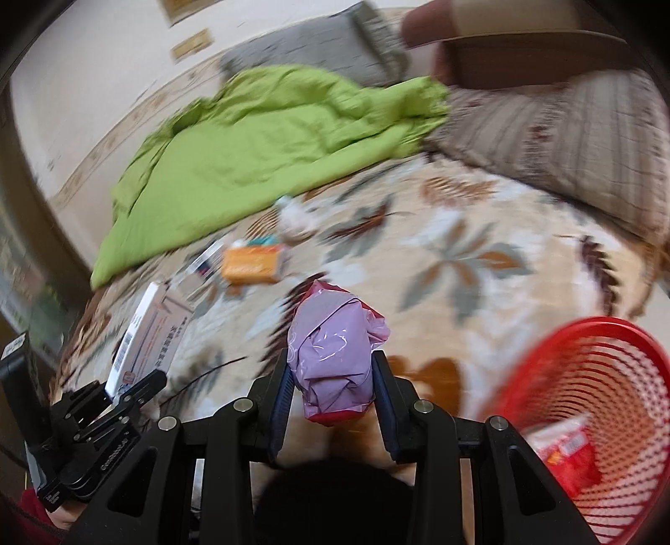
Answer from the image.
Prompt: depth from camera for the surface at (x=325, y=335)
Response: Roughly 11.0 centimeters.

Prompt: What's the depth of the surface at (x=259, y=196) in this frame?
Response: Roughly 58.1 centimeters.

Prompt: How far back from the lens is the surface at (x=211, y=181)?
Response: Roughly 62.3 centimeters.

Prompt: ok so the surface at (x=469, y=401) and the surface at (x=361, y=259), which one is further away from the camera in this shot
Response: The surface at (x=361, y=259).

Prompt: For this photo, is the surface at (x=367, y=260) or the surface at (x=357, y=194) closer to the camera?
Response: The surface at (x=367, y=260).

